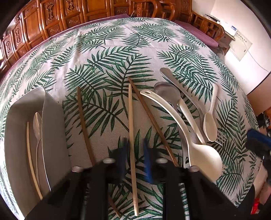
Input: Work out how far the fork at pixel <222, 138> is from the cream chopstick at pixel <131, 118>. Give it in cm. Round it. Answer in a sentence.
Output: It's about 17 centimetres.
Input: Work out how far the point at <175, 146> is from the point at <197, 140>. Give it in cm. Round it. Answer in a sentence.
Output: It's about 4 centimetres.
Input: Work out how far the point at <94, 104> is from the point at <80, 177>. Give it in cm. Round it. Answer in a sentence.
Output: It's about 11 centimetres.
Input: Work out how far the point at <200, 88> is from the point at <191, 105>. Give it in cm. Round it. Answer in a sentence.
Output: It's about 6 centimetres.
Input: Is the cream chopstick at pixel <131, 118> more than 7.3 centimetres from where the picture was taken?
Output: Yes.
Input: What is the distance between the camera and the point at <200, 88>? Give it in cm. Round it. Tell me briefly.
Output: Close to 18 centimetres.
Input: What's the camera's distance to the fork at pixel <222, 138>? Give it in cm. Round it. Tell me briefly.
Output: 14 centimetres.
